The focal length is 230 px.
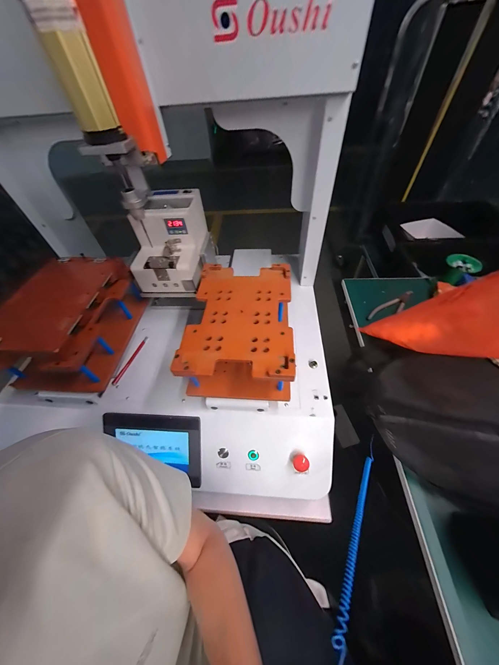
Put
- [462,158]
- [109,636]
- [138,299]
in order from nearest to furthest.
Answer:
[109,636] → [138,299] → [462,158]

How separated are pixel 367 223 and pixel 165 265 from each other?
1574 mm

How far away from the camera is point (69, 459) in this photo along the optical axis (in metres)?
0.190

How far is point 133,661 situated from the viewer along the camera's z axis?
0.233 m

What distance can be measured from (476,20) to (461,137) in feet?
1.281

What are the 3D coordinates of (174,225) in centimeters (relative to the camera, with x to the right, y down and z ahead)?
(-15.7, -22.3, 47.7)

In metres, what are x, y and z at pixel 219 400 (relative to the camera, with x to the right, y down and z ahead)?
(-0.058, 0.131, 0.436)

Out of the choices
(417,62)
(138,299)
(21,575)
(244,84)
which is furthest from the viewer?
(417,62)

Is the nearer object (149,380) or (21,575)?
(21,575)

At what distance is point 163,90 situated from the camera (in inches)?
14.43

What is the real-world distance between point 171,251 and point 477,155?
5.433 ft

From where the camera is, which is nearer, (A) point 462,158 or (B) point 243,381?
(B) point 243,381

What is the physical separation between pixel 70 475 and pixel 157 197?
1.783 ft

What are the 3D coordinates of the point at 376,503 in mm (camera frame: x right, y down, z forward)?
(507, 682, 913)

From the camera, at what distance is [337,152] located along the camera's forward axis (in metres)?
0.422

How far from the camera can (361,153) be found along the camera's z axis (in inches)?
57.49

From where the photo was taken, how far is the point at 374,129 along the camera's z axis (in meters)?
1.308

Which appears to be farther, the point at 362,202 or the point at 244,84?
the point at 362,202

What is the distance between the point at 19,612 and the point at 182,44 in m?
0.609

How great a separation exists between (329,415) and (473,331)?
0.254 m

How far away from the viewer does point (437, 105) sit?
115.0cm

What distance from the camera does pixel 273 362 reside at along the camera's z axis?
362 millimetres

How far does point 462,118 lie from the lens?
1105 millimetres
